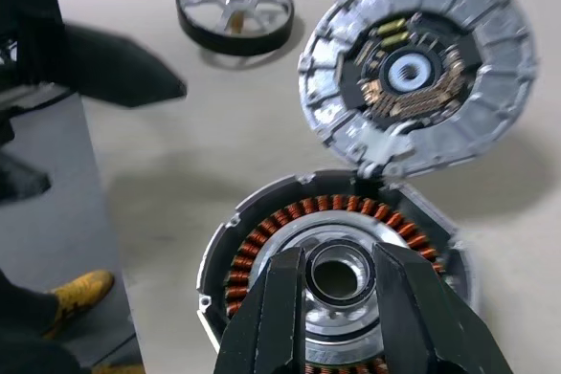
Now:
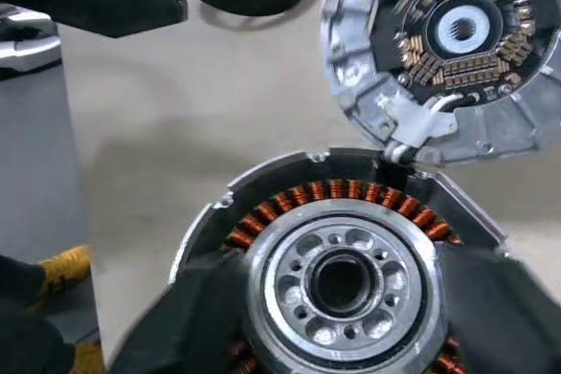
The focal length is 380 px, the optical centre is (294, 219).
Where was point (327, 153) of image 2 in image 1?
[313, 175]
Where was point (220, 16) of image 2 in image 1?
[218, 58]
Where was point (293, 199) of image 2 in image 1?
[288, 214]
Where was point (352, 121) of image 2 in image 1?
[330, 150]
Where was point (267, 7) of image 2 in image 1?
[258, 49]
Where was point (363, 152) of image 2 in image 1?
[341, 172]
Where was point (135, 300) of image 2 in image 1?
[162, 306]
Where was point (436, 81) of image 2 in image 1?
[393, 113]
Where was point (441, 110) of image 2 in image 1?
[399, 134]
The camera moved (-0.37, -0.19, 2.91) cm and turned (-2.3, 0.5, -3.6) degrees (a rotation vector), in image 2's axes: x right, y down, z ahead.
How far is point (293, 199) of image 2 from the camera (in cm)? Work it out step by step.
Match in image 1: (288, 214)
Lens distortion: small
Corrected for the turn = (288, 214) rotated by (2.3, -0.5, 3.6) degrees = (285, 198)
Parallax in x = 285 - 293 = -8 px, too small to triangulate
Depth by eye ~ 11.4 cm
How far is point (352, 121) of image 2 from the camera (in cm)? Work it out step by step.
Match in image 1: (330, 150)
Lens distortion: small
Corrected for the turn = (330, 150) rotated by (2.3, -0.5, 3.6) degrees = (332, 137)
Parallax in x = 332 - 352 = -20 px
Pixels from centre = 332 - 294 = 38 px
Depth = (focal length * move right - pixels from centre * move ahead) / parallax = (380 * (-0.37) - 38 * 2.91) / (-20) = (-140.6 - 110.58) / (-20) = -251.18 / (-20) = 12.6 cm
